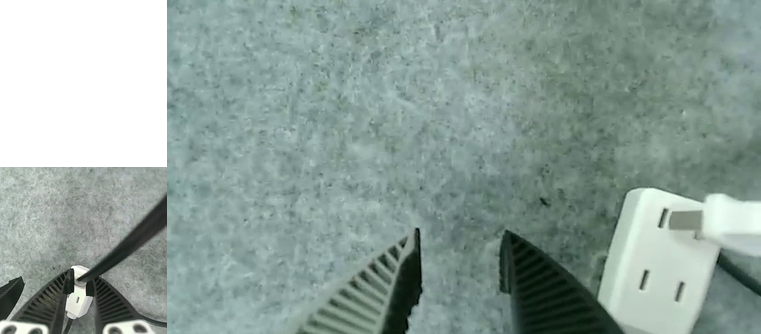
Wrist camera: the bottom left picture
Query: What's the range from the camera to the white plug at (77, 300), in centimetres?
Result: 16.0
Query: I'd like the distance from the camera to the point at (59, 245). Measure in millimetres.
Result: 194
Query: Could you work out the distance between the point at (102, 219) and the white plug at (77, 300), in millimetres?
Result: 93
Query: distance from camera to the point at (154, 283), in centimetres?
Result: 15.6
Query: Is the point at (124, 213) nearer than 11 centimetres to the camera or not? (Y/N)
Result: N
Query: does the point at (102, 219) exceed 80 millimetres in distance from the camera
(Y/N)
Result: Y
